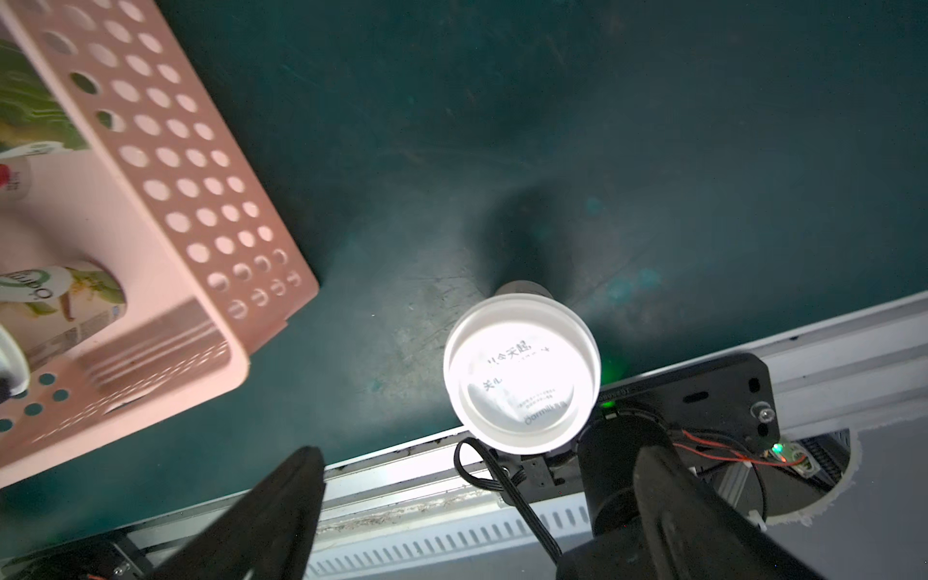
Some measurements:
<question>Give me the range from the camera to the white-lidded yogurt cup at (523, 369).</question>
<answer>Maybe 13.8 centimeters.</answer>
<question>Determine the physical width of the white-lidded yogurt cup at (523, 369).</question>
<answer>Something like 6.7 centimeters.</answer>
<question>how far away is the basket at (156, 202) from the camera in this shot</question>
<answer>Approximately 13.6 centimeters.</answer>
